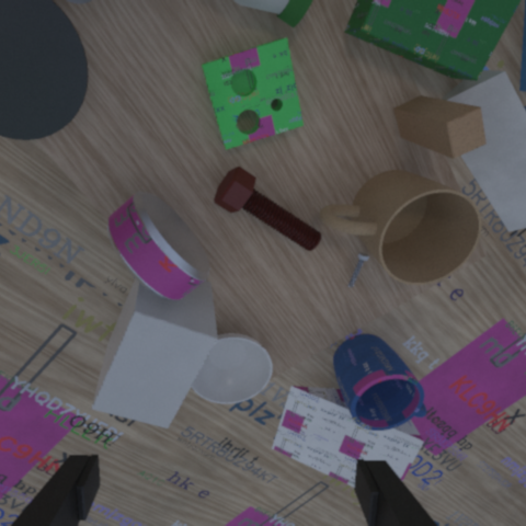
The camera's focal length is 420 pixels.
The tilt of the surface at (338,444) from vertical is 62 deg.
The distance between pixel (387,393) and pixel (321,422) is 3 inches.
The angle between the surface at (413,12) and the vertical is 90 deg.
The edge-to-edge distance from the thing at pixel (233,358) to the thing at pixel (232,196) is 4 inches.
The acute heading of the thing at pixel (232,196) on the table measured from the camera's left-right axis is 37 deg.
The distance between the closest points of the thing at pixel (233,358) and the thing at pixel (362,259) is 4 inches.
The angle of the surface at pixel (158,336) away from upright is 90 deg.
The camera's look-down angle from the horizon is 61 deg.
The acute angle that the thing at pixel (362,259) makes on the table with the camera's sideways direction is 73 deg.
